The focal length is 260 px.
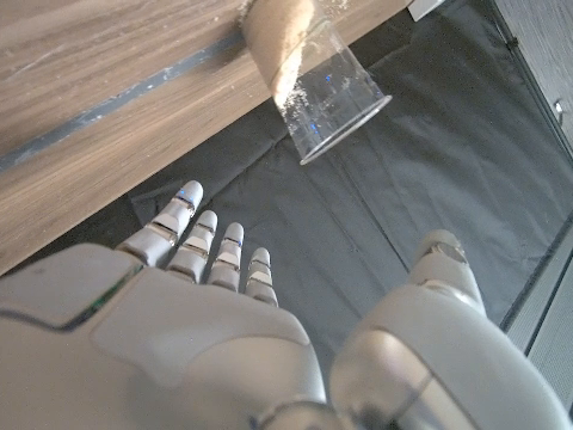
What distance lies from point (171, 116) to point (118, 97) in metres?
0.103

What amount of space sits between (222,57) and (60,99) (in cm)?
15.5

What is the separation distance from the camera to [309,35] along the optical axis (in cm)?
23.3

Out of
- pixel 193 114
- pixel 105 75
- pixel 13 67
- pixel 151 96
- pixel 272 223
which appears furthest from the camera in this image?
pixel 272 223

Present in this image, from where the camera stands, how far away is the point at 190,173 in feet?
1.592

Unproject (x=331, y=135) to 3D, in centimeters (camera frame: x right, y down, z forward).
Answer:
(3.8, -6.6, 24.7)

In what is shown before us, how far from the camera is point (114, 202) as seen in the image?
427 millimetres

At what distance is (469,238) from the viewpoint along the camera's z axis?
31.64 inches

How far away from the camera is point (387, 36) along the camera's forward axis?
2.429 ft

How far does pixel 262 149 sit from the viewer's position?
55.3 cm

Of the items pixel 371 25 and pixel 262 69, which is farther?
pixel 371 25

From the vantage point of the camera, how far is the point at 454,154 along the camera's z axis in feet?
2.655

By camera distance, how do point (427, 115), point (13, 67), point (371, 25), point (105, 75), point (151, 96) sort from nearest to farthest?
point (13, 67) → point (105, 75) → point (151, 96) → point (371, 25) → point (427, 115)

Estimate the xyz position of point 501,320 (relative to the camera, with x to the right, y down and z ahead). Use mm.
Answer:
(609, 282, 830)

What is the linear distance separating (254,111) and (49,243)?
0.428m

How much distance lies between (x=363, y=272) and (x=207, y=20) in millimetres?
562

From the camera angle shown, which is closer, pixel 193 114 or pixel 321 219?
pixel 193 114

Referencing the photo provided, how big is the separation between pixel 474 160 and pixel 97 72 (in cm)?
95.0

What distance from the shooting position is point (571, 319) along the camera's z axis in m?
1.533

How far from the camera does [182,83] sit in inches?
9.72

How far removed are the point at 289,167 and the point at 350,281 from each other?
0.274m

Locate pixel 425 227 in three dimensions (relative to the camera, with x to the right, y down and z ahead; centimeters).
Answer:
(35.4, 3.2, 73.6)
